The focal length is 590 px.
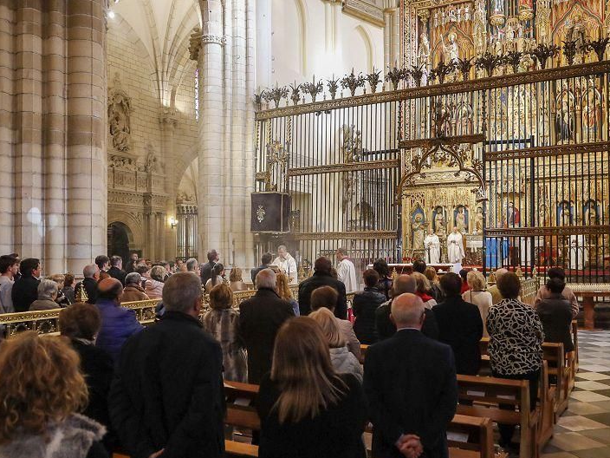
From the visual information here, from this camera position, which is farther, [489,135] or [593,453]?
[489,135]

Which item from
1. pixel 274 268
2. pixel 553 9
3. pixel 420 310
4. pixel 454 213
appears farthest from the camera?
pixel 553 9

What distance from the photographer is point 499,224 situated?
1849 centimetres

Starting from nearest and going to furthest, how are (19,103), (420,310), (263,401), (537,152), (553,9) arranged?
1. (263,401)
2. (420,310)
3. (19,103)
4. (537,152)
5. (553,9)

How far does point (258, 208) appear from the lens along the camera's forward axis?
16.4 meters

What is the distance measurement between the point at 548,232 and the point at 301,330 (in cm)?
1160

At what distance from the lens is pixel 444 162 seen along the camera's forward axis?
1532 centimetres

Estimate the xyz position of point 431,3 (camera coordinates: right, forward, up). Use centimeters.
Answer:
(537, 2520, 950)

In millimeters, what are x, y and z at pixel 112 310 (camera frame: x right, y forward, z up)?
(-1413, 4371, -601)

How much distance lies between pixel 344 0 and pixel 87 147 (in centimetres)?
1757

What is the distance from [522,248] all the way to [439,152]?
21.7ft

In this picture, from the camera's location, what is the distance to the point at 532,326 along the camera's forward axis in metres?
4.75

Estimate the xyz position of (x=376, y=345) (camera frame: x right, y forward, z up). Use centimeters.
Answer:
(37, 309, -61)

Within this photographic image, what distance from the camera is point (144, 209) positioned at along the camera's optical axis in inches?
936

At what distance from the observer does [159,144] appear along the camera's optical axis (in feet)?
81.6

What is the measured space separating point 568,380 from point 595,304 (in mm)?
6885

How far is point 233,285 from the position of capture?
870cm

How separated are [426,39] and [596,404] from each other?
70.0 ft

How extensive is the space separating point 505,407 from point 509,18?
22241 mm

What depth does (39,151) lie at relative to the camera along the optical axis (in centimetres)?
1050

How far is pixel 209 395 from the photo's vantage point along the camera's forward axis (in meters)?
2.60

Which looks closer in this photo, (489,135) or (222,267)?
(222,267)

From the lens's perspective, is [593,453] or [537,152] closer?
[593,453]
